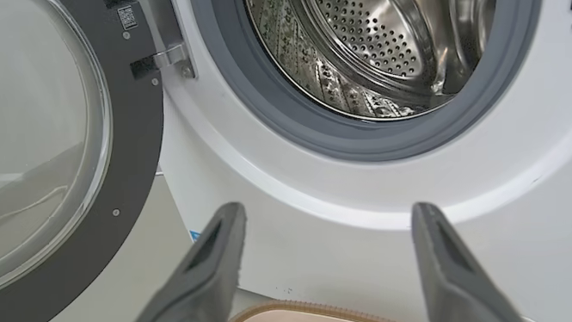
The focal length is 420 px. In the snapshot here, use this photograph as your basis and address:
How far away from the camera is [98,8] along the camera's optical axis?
0.447m

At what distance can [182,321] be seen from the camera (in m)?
0.079

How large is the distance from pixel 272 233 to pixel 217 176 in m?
0.109

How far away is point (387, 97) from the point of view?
78.5 cm

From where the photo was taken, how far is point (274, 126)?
51.5 cm

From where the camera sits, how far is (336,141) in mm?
481

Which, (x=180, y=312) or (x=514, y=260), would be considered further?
(x=514, y=260)

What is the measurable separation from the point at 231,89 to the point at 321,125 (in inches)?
4.58

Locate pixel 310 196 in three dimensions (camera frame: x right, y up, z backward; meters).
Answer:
(0.031, -0.045, -0.541)

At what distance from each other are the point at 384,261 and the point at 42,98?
0.410 meters

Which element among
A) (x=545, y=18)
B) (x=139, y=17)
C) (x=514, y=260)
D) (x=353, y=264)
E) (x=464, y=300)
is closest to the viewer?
(x=464, y=300)

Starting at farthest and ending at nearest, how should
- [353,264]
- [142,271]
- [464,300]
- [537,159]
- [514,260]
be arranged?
[142,271]
[353,264]
[514,260]
[537,159]
[464,300]

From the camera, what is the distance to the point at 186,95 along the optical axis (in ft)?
1.842

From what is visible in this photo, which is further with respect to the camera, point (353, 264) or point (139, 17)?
point (353, 264)

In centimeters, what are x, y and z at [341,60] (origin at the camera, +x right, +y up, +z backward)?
(10.7, 19.5, -84.0)

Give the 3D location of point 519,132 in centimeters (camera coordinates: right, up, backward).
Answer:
(21.0, 2.7, -37.0)

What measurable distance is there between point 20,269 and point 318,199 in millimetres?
329

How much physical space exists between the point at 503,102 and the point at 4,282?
1.655ft

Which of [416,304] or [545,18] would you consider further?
[416,304]

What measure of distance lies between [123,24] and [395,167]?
0.323 meters

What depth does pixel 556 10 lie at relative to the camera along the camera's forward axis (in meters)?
0.312

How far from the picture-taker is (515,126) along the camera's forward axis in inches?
14.55

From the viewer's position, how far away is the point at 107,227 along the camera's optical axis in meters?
0.500
